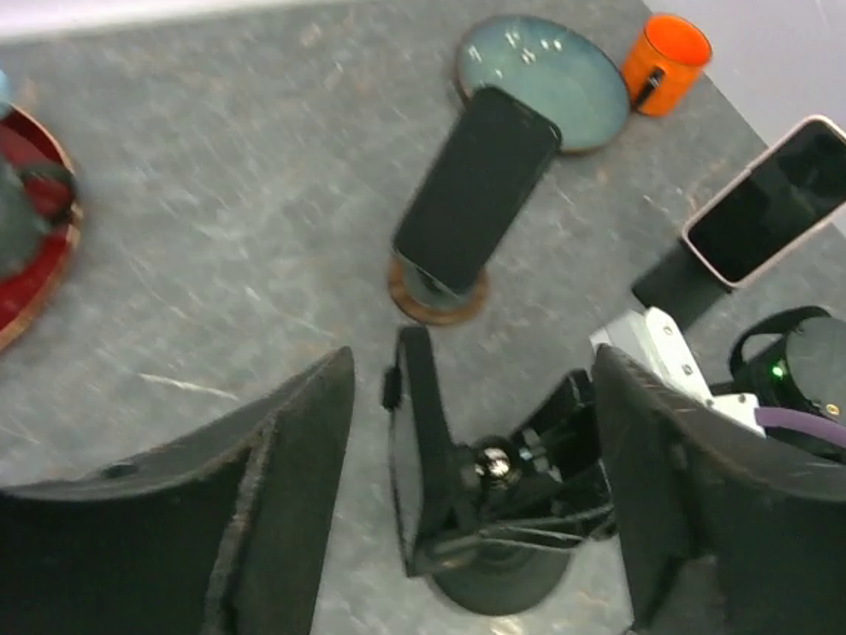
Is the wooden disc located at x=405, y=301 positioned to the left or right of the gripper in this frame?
I'd say left.
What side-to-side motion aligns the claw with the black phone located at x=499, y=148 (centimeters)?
Probably 1.6 cm right.
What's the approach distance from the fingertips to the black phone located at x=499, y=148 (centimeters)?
26.4 cm in the pointing direction.
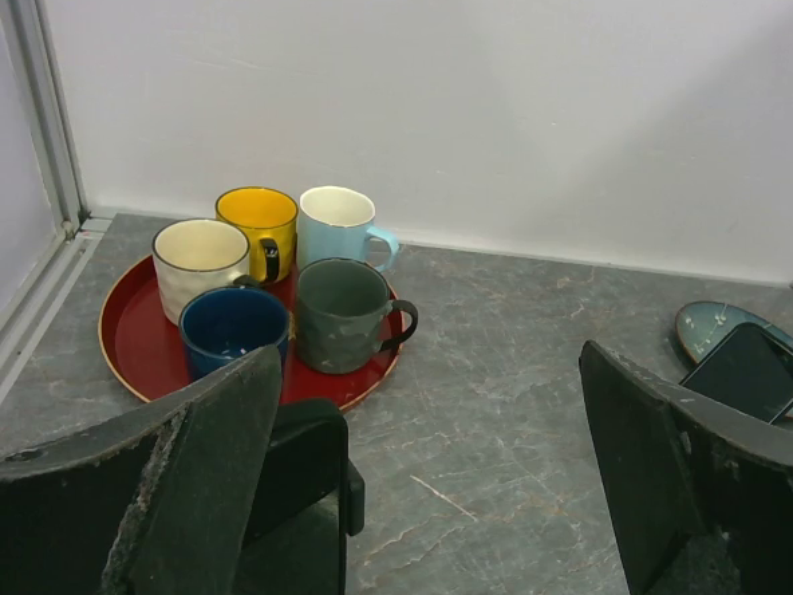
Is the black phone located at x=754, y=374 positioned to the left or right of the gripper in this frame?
I'd say right.
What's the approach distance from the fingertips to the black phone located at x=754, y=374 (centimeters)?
15.0 cm in the pointing direction.
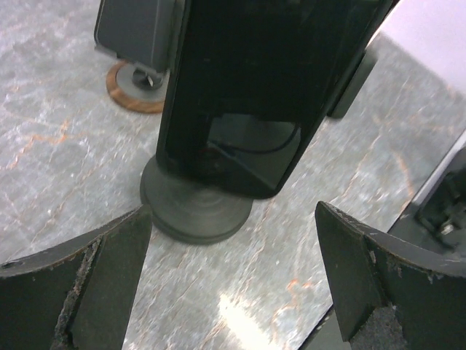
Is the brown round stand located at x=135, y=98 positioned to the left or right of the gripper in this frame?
I'd say left.
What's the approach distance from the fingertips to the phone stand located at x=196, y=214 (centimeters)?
5.9 cm in the pointing direction.
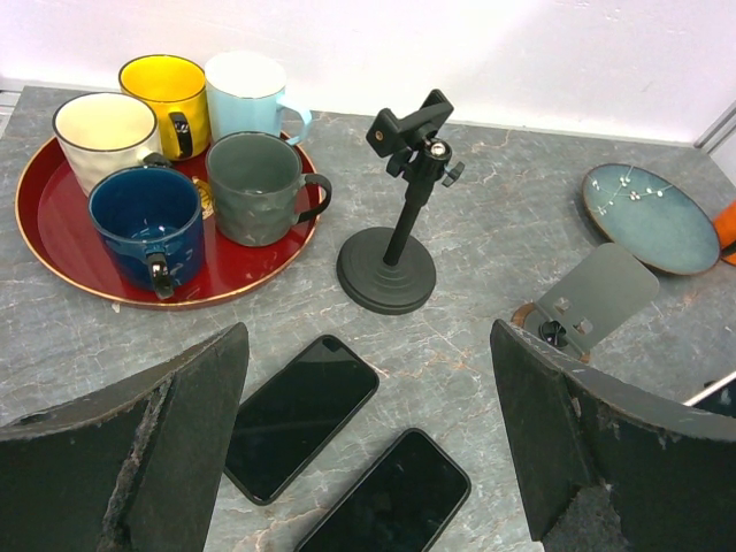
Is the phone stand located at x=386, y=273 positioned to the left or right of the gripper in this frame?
I'd say right.
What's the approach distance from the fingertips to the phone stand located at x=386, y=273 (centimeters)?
23.1 cm in the pointing direction.
